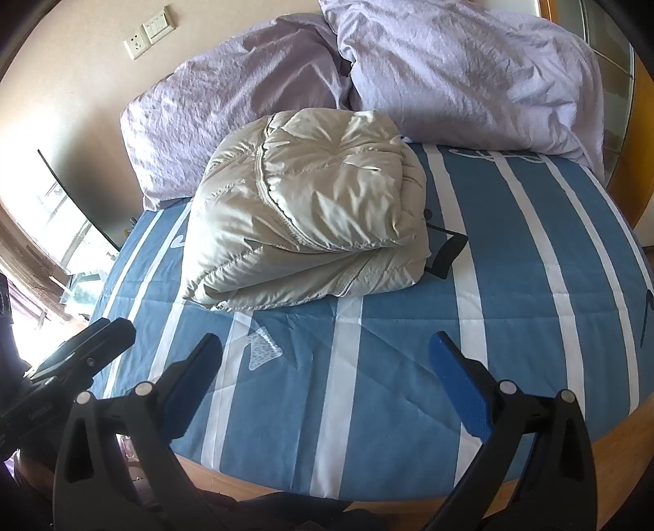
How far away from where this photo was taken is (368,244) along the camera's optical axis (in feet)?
0.68

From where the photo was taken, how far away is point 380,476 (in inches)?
6.53

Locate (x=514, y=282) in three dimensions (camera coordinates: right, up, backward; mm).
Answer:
(220, -18, -233)

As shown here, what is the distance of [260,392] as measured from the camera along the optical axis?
24.1 centimetres

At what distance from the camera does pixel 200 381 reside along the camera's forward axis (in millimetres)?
84

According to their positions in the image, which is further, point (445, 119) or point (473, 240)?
point (445, 119)

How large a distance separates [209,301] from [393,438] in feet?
0.77

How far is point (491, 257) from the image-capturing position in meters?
0.26

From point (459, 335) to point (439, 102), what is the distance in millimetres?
358

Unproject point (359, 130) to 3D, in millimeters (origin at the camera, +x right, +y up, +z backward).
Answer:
(39, 161, -263)

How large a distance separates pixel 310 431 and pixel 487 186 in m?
0.41

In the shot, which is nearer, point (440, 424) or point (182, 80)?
point (440, 424)

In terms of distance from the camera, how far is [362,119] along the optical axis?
0.27 m

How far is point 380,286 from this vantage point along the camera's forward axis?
10.17 inches

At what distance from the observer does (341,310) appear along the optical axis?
0.28 m

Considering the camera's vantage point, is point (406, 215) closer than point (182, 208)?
Yes

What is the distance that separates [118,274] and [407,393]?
63.7 cm
